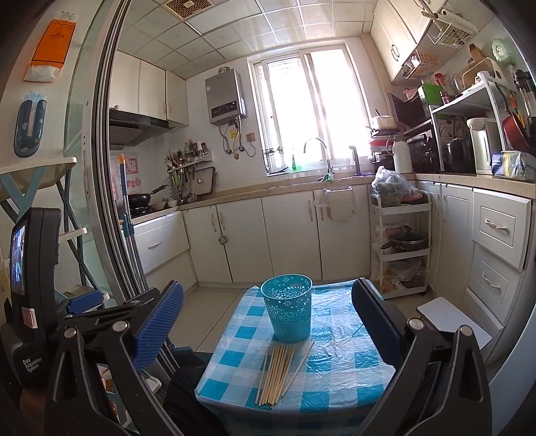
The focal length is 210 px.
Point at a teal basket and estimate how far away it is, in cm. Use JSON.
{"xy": [296, 317], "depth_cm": 45.8}
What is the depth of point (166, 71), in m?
1.53
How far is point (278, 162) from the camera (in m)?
1.95
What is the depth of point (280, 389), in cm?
33.1
